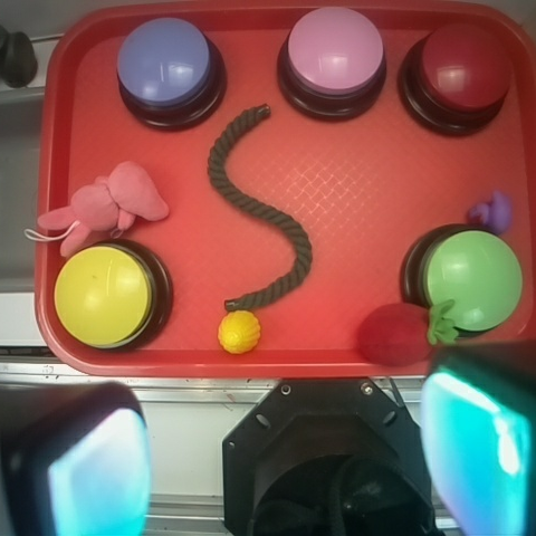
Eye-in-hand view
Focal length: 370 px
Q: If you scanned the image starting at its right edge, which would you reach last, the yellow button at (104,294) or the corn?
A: The yellow button.
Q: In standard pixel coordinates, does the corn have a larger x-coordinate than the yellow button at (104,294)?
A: Yes.
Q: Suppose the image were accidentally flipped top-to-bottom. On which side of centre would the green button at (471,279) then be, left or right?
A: Right.
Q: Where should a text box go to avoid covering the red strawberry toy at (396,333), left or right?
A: Left.
